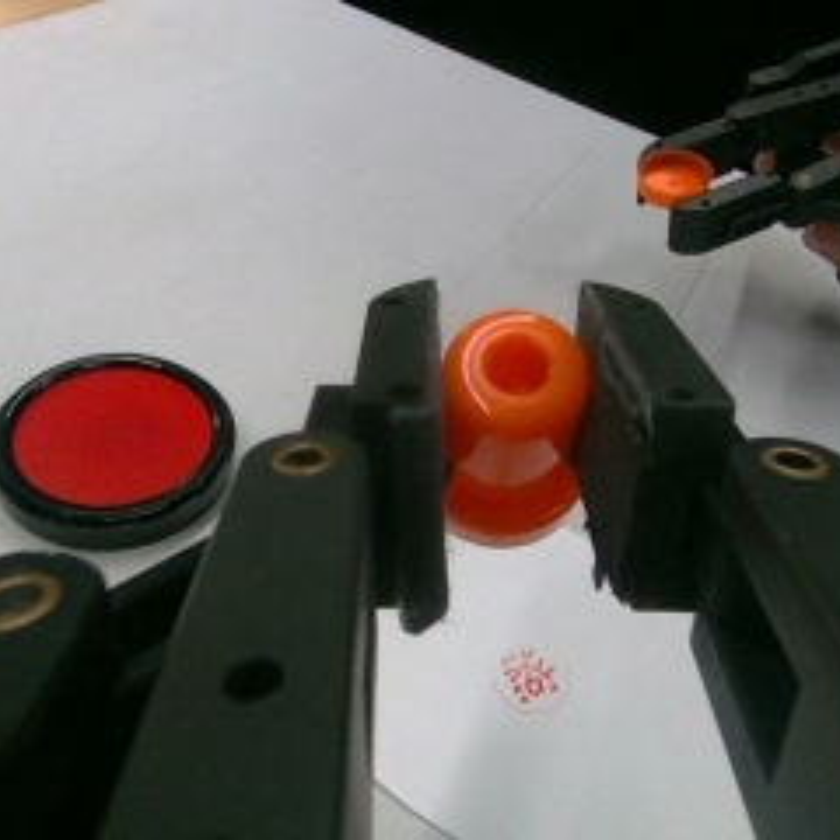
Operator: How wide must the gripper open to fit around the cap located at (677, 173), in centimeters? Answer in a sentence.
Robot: The span of the cap located at (677, 173) from edge to edge is 2.7 cm.
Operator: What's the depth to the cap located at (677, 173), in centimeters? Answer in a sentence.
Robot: In this image, the depth of the cap located at (677, 173) is roughly 28.2 cm.
